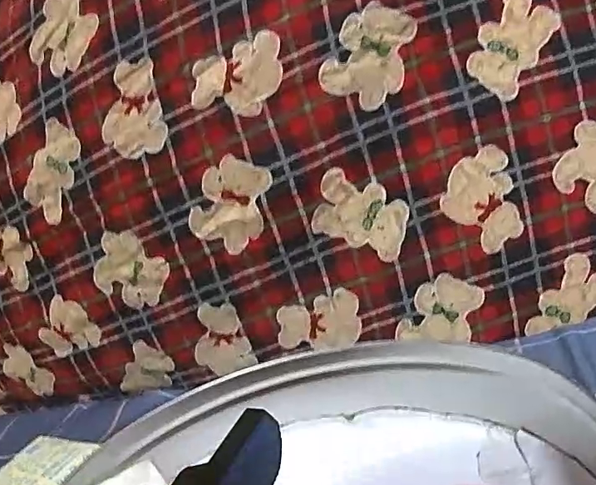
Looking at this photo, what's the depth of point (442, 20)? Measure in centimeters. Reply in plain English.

Relative to the camera, point (442, 20) sits at a depth of 33.2 centimeters.

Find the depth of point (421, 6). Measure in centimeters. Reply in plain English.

The depth of point (421, 6) is 33.0 centimeters.

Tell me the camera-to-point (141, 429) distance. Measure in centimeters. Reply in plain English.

Point (141, 429) sits 27.2 centimeters from the camera.

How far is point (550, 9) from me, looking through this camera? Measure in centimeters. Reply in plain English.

The camera is separated from point (550, 9) by 31.1 centimeters.

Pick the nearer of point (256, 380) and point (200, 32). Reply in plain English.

When point (256, 380) and point (200, 32) are compared by distance to the camera, the closer is point (256, 380).

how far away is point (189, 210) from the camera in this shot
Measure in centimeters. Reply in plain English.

The range from the camera to point (189, 210) is 40.0 centimeters.

